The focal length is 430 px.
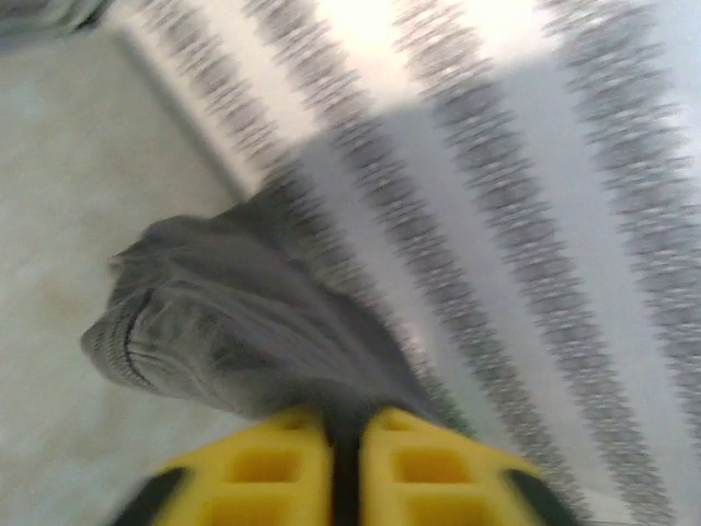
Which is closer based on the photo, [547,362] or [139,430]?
[139,430]

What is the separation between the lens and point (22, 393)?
1.204 ft

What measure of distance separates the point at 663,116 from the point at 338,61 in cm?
33.7

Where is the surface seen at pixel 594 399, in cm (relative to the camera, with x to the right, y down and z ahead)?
(39.0, 20.6, 66.4)

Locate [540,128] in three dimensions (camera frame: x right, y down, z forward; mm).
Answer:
(212, -148, 460)

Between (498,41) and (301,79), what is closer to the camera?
(498,41)

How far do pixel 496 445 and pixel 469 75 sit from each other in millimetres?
670

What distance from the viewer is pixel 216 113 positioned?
1.900ft

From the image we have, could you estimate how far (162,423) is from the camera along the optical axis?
1.500ft

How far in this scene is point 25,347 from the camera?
0.38 m

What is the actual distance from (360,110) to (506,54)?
16.8 cm

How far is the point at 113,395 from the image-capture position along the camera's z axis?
0.42m

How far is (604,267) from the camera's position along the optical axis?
53.1 centimetres

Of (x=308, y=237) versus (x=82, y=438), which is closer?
(x=82, y=438)

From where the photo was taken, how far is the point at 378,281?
666mm

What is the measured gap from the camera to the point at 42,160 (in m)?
0.43

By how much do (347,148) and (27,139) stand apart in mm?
344

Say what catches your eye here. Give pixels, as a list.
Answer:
- grey t-shirt (219, 329)
